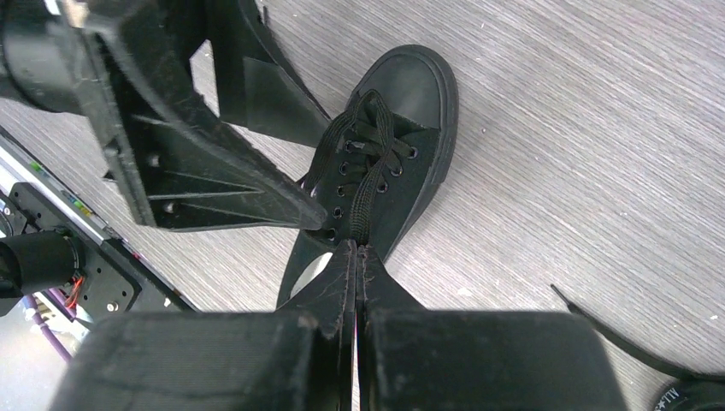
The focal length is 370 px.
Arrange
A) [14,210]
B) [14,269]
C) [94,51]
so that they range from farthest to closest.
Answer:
[14,210], [14,269], [94,51]

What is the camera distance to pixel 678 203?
0.848 ft

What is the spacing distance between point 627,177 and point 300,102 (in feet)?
0.777

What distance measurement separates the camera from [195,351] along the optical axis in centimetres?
3.2

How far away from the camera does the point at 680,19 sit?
0.247 m

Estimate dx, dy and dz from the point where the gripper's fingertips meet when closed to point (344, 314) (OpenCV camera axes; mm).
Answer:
(-1, 5, -75)

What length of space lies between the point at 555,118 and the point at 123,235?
434mm

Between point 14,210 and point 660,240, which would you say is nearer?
point 660,240

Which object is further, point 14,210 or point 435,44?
point 14,210

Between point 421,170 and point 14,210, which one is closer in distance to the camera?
point 421,170

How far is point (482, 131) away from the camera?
28.8 centimetres

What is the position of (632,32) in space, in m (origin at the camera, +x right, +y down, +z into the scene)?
(0.186, -0.121, 0.254)

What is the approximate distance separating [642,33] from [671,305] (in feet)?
0.637

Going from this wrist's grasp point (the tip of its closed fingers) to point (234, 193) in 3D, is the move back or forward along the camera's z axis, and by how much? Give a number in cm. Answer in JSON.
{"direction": "forward", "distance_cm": 2.3}

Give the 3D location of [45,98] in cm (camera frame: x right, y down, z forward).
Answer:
(-13.4, -4.6, 15.4)

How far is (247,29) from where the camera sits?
0.182m

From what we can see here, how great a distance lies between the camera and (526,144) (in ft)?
0.922

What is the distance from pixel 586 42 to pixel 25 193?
0.577 meters

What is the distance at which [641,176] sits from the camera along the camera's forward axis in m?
0.263

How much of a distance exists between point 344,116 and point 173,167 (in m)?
0.146

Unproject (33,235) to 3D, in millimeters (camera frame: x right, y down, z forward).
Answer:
(-341, 30, 377)

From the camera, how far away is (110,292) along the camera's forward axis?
0.398 metres

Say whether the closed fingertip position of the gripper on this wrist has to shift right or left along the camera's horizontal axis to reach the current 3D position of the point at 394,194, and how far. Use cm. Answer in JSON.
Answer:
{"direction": "right", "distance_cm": 2.5}

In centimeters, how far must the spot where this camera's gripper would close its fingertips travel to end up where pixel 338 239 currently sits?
11.7

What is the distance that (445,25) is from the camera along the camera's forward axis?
287 mm

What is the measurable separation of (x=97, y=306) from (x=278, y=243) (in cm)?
23.7

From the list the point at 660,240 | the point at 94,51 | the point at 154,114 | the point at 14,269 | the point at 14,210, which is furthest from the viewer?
the point at 14,210
